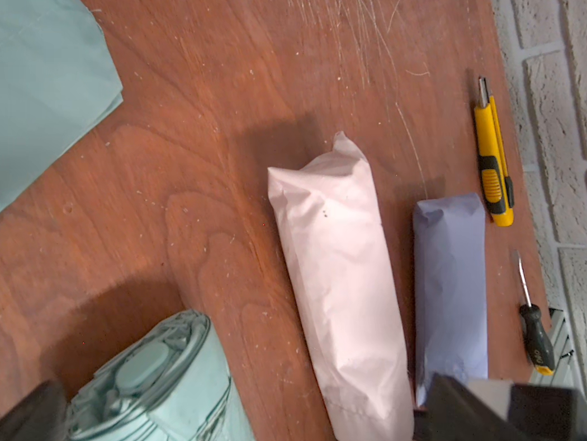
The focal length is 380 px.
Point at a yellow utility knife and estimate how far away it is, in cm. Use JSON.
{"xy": [487, 126], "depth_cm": 39.5}
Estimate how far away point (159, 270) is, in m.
0.184
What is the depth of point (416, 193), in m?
0.330
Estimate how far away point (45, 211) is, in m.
0.156
